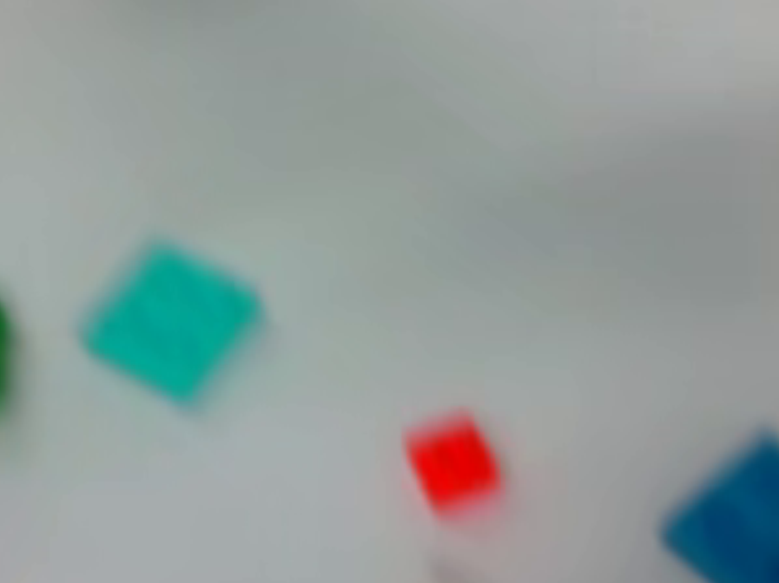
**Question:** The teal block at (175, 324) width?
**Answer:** ~3.2 cm

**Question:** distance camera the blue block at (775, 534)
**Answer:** ~31.2 cm

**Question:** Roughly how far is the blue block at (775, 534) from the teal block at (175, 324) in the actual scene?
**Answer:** ~13.5 cm

